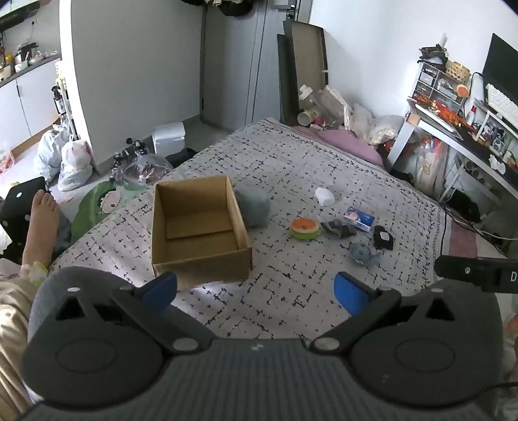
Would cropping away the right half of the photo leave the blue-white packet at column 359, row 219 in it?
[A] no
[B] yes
A
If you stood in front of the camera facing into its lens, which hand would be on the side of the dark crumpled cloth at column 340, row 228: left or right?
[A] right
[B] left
B
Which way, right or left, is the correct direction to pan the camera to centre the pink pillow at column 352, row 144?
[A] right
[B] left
A
